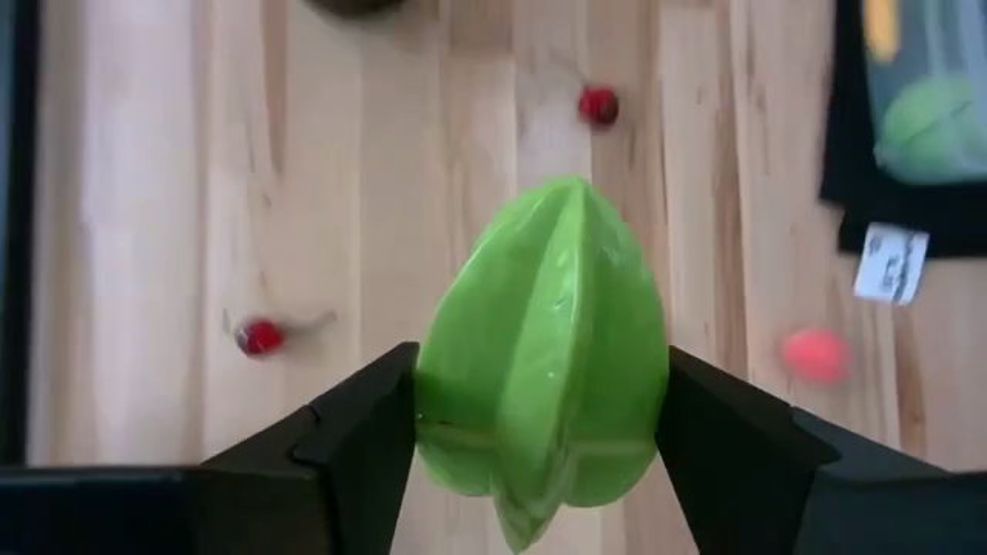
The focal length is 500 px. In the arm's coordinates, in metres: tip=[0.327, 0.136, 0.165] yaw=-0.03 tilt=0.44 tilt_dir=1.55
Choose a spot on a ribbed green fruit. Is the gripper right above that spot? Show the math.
Ribbed green fruit: pixel (543, 347)
Going straight down, the gripper lands at: (543, 369)
Offset right in the picture ≈ -0.002 m
Offset up in the picture ≈ 0.005 m
Picture right, in the arm's axes = (cos(yaw), sin(yaw)) = (cos(-0.03), sin(-0.03)) = (1.000, -0.030)
Picture up, in the arm's axes = (-sin(yaw), cos(yaw)) = (0.030, 1.000)
Move = offset right · picture right + offset up · picture up = -0.002 · (1.000, -0.030) + 0.005 · (0.030, 1.000) = (-0.002, 0.005) m
New position = tip + move = (0.327, 0.136) + (-0.002, 0.005) = (0.325, 0.141) m
Distance to move = √((-0.002)² + 0.005²) = 0.005 m
Lined up (within 0.02 m)? 0.005 < 0.02, so yes
